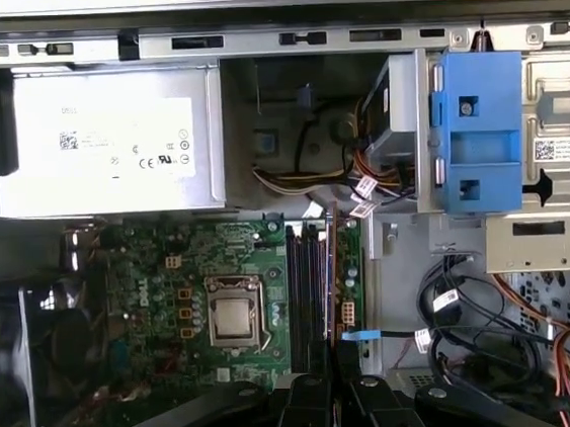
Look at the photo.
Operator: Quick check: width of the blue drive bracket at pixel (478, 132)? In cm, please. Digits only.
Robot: 4.6
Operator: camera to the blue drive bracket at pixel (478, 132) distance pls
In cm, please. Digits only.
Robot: 20.7
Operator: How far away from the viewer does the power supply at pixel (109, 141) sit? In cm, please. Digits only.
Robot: 22.0
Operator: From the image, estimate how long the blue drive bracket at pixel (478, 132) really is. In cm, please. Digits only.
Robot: 8.2
